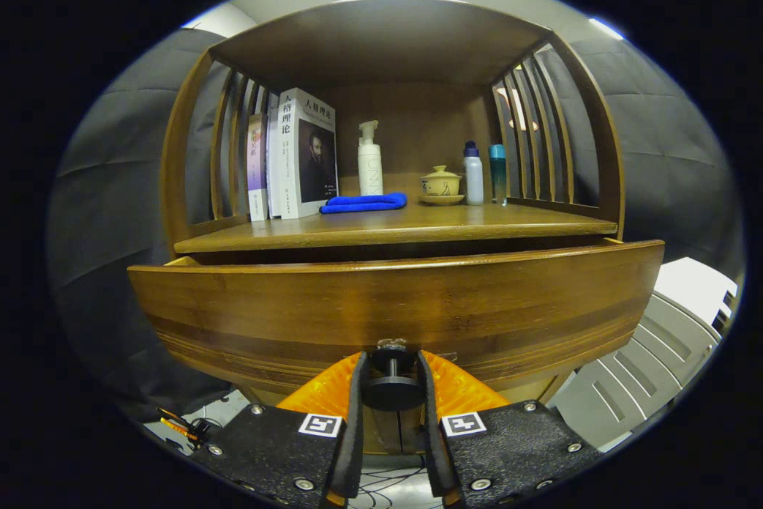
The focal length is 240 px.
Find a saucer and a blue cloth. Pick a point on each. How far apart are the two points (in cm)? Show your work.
Saucer: pixel (440, 200), depth ~ 41.3 cm
Blue cloth: pixel (343, 203), depth ~ 40.3 cm
Difference across the image ~ 17.2 cm
Depth difference = 41.3 - 40.3 = 1.0 cm
Distance = sqrt(difference across the image**2 + depth difference**2) = sqrt(17.2**2 + 1.0**2) = 17.2 cm
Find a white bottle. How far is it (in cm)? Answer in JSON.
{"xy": [369, 151], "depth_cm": 41.3}
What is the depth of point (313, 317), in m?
0.14
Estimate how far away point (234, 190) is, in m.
0.34
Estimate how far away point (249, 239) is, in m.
0.21
